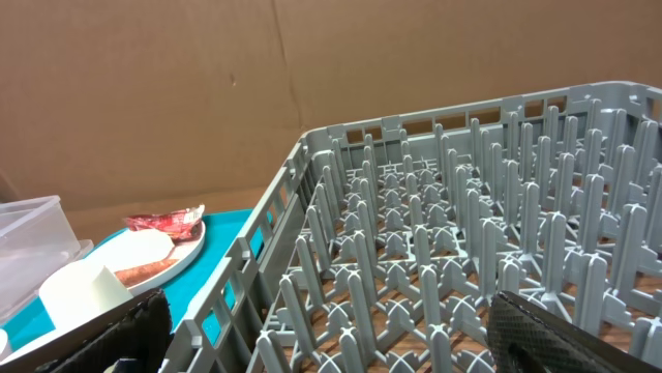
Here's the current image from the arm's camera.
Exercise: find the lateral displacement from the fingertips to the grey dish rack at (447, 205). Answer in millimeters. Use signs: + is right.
158
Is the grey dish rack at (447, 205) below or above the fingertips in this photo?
above
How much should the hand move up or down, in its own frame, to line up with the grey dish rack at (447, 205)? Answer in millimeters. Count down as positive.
141
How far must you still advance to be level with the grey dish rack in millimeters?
328
